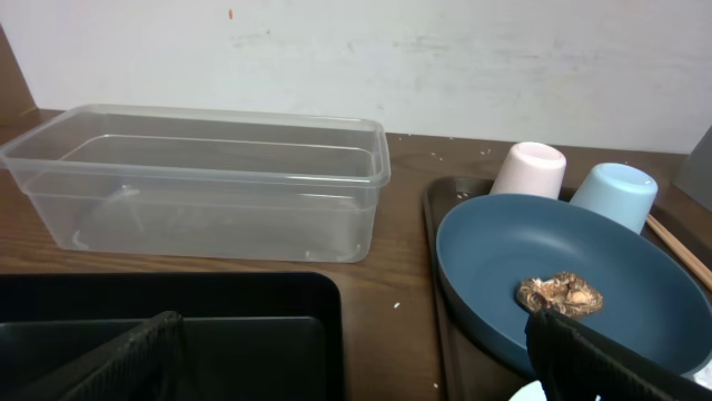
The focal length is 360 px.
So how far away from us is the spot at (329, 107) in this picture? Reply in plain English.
Roughly 22.9in.

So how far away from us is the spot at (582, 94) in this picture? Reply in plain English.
Roughly 22.2in.

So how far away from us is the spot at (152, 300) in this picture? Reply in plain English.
Roughly 10.6in.

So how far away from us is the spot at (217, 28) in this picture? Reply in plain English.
Roughly 20.5in.

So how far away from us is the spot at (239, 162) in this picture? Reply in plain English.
Roughly 16.3in.

